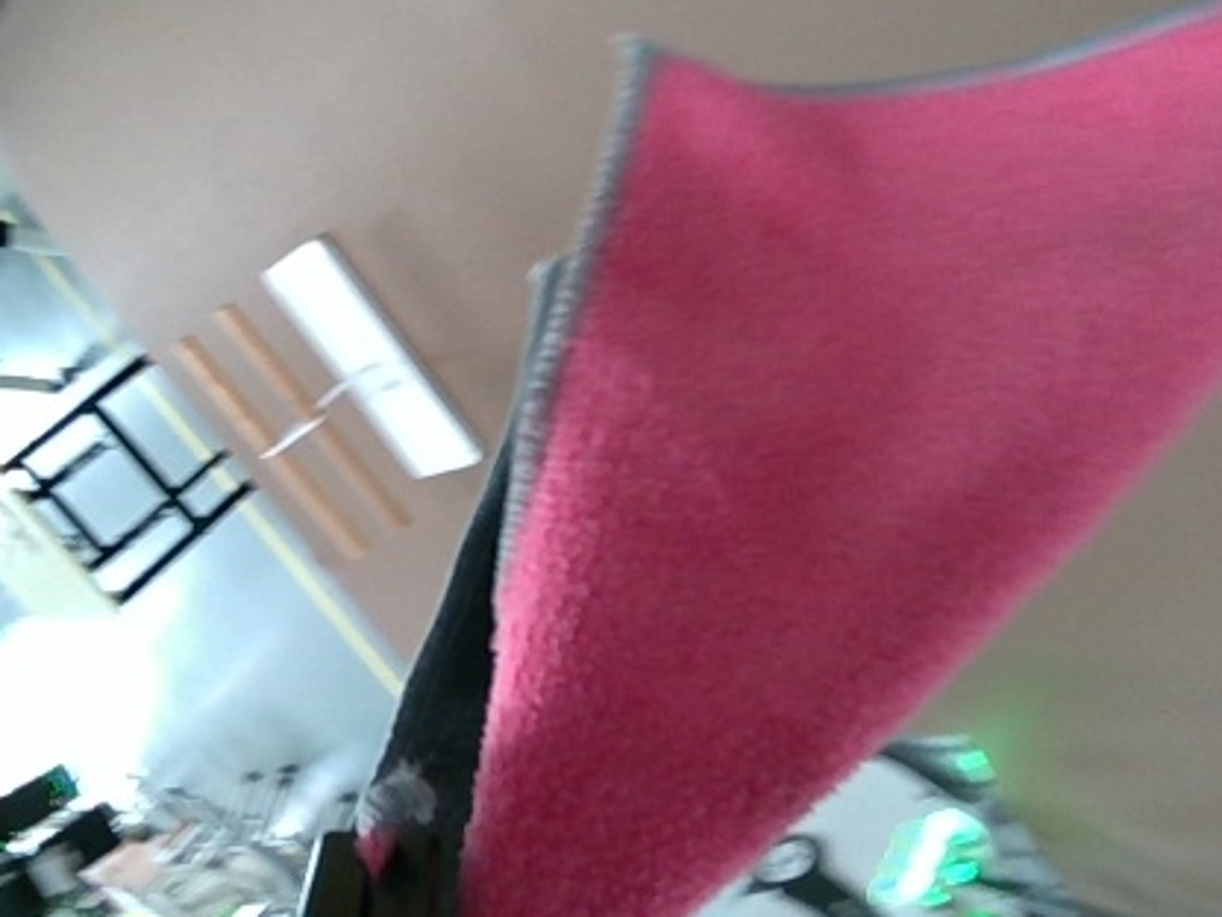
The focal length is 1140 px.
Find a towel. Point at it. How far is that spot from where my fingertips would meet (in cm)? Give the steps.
Where the fingertips would meet: pixel (385, 900), depth ≈ 16.4 cm
Towel: pixel (873, 342), depth ≈ 19.9 cm
Forward = object depth - fingertip depth = 19.9 - 16.4 = 3.5 cm
Right of the fingertips ≈ 8.3 cm
Down from the fingertips ≈ -8.5 cm
Straight-line distance = √(forward² + right² + down²) = √(3.5² + 8.3² + (-8.5)²) = 12.4 cm
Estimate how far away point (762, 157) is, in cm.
21.9
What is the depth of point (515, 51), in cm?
68.7
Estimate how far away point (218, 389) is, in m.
1.18
